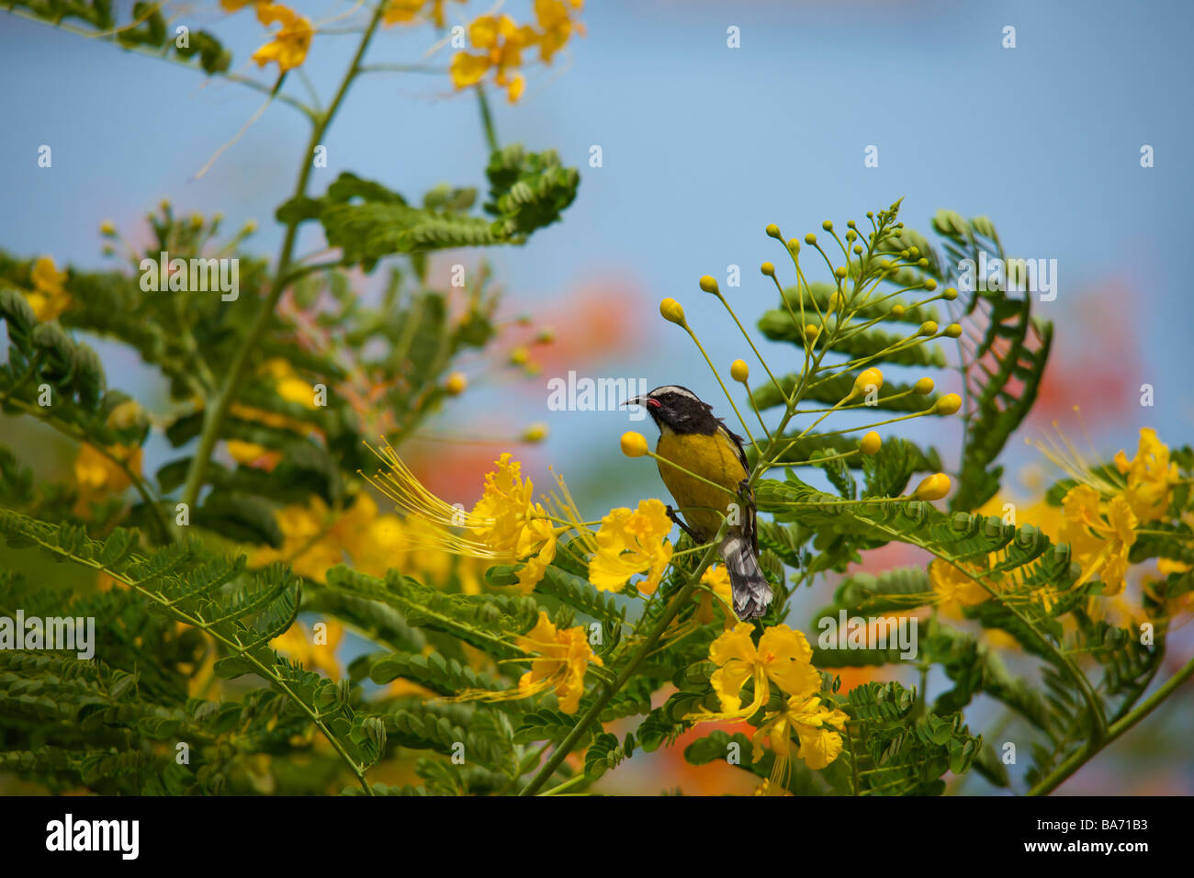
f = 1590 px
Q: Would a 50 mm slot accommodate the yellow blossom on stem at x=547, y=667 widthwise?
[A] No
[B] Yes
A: B
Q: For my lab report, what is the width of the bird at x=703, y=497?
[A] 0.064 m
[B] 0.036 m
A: B
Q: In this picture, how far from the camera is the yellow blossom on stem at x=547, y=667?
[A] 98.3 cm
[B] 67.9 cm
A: B
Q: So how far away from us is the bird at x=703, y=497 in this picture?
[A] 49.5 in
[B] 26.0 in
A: B
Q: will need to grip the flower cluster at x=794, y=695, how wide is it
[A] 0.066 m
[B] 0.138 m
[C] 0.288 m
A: A
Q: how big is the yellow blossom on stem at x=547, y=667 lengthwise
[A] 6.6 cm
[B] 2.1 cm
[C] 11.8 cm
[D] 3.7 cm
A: A
